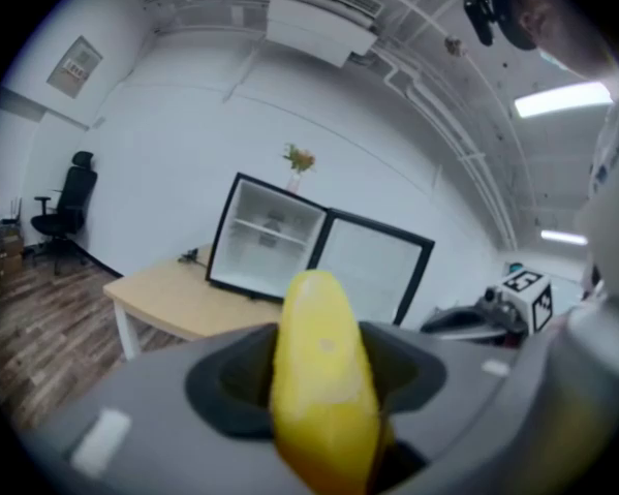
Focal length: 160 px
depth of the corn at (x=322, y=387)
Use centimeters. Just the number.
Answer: 7.7
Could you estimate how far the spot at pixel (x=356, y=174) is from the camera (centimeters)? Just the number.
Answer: 134.6
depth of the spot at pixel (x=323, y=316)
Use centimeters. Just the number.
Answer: 10.7
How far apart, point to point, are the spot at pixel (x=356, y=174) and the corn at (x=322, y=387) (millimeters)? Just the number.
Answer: 1549
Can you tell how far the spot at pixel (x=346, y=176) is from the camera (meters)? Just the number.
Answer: 1.331
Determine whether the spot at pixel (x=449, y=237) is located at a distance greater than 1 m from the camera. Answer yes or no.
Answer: Yes
